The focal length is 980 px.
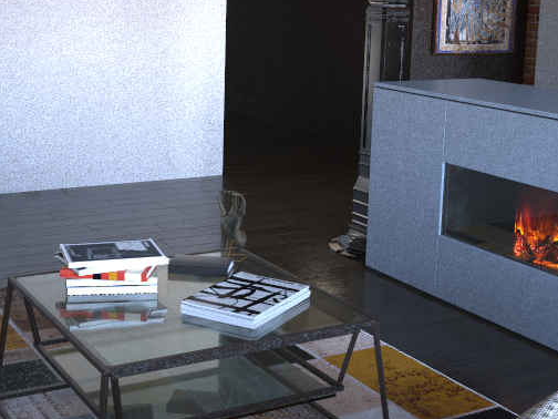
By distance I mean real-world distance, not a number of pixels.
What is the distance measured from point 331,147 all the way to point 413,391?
4557 mm

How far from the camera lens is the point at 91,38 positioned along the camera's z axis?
575 centimetres

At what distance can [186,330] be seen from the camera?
2448 millimetres

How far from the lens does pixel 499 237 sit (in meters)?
3.71

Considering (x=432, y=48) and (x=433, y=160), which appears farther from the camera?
(x=432, y=48)

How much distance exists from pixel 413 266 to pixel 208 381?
5.46 ft

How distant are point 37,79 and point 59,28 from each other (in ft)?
1.06

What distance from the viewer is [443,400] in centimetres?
307

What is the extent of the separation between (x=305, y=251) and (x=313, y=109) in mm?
3624

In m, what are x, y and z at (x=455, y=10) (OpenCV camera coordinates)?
(1.28, -1.44, 7.05)

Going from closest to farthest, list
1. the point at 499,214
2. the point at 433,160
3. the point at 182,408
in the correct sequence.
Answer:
the point at 182,408 < the point at 499,214 < the point at 433,160

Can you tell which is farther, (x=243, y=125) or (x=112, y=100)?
(x=243, y=125)

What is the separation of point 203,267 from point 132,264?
0.84ft

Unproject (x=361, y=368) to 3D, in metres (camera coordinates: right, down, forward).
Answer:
(0.27, 0.52, 3.29)

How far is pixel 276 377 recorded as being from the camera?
2722 mm

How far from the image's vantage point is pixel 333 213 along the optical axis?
5.46m

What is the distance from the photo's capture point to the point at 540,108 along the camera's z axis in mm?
3517

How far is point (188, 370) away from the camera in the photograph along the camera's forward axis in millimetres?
2744

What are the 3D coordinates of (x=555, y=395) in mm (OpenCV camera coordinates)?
(354, 237, 1282)

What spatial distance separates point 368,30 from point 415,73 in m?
2.58

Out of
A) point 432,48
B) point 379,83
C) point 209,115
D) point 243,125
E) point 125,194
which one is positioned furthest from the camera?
point 243,125

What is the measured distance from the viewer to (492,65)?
7.41 m

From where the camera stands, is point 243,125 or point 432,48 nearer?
point 432,48
